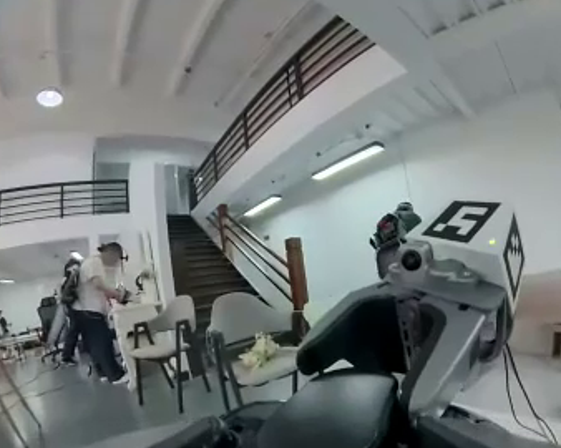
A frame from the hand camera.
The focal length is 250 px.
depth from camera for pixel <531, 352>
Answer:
approximately 1582 mm
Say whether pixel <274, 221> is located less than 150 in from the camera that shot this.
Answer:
no
